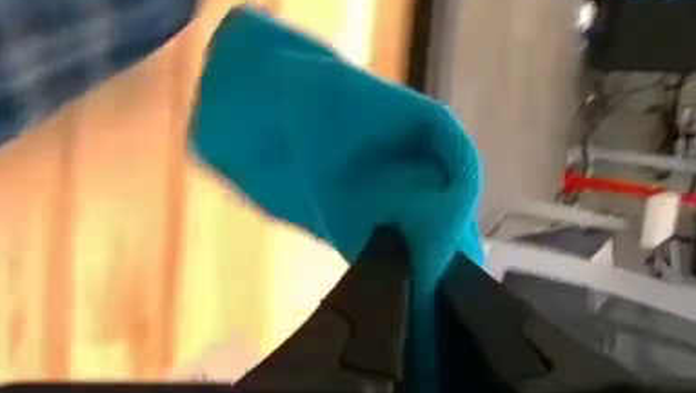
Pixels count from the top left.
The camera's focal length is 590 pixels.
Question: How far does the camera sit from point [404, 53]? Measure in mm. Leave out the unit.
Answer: 321

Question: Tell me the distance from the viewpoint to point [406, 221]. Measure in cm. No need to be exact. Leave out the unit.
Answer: 10

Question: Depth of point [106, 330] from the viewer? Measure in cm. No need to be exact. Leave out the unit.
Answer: 22

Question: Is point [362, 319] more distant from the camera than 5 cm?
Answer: Yes.

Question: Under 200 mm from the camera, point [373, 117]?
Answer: Yes.

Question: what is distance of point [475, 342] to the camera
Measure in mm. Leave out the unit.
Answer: 69

